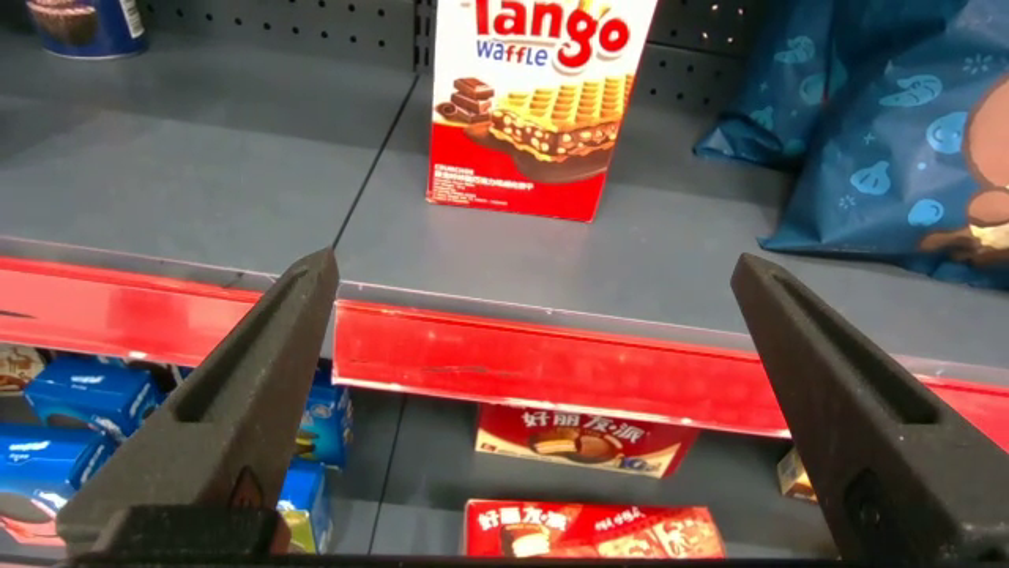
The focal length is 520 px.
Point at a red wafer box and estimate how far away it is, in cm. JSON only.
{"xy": [513, 529], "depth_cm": 49.4}
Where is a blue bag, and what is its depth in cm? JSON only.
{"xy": [902, 194], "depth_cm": 29.2}
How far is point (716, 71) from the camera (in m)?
0.48
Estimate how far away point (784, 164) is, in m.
0.42
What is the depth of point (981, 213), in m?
0.28
